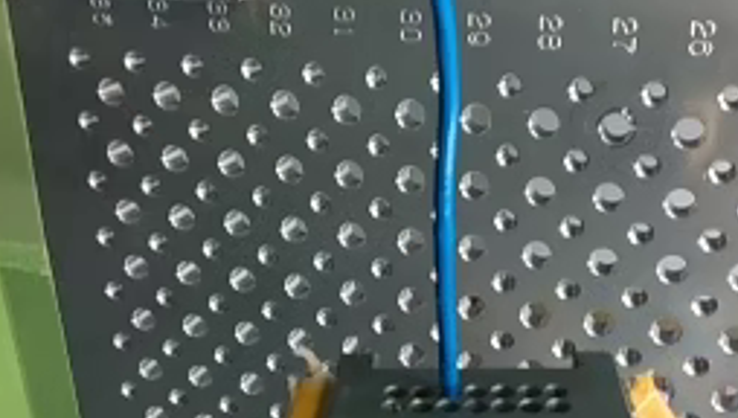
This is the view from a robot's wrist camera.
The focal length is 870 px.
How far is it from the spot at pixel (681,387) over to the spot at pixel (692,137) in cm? 7.8 cm.
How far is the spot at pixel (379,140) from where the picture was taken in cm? 27.0 cm.
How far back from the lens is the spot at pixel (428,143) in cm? 26.2 cm.
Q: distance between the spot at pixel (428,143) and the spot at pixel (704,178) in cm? 8.0 cm.
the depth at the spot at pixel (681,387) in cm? 25.7 cm.
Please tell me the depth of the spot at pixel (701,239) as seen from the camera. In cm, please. 24.2 cm.
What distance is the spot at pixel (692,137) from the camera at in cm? 23.5 cm.
